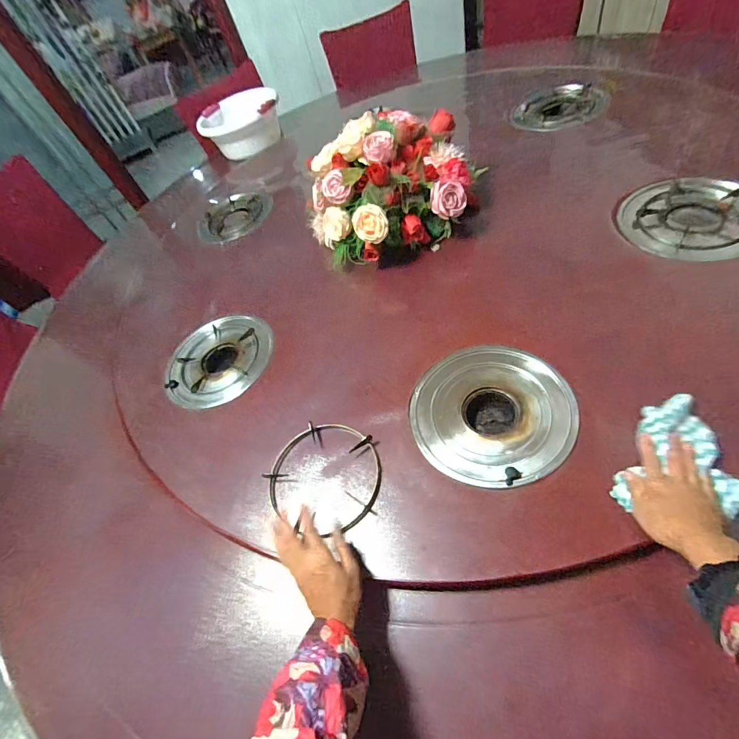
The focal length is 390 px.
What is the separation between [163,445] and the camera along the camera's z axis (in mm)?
787

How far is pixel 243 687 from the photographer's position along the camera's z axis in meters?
0.564

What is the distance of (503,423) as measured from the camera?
674 millimetres

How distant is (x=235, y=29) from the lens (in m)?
2.173

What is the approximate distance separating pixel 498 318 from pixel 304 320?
0.420 metres

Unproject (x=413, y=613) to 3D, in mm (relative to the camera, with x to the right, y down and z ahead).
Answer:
(62, 342, 546)

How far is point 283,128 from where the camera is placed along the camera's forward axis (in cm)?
194.0

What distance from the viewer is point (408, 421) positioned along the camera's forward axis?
0.670 metres

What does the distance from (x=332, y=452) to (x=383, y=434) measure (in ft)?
0.310

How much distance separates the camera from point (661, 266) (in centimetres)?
73.7

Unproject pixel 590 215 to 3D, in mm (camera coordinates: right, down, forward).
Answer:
(482, -335, 848)

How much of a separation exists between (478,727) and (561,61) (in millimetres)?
2345

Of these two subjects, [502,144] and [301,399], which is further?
[502,144]

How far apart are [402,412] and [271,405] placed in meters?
0.276

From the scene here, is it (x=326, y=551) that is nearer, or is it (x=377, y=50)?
(x=326, y=551)

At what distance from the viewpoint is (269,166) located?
4.869ft

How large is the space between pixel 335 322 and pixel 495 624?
0.610m

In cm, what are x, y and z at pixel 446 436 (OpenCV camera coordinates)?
(12.9, 11.2, 64.7)

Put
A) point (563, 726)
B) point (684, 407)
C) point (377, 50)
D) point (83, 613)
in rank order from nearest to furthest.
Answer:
point (563, 726)
point (684, 407)
point (83, 613)
point (377, 50)

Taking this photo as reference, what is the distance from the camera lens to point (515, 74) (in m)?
1.751

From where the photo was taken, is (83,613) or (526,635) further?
(83,613)

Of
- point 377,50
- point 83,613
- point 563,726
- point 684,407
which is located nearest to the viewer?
point 563,726

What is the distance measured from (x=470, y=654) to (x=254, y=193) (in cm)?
128.3
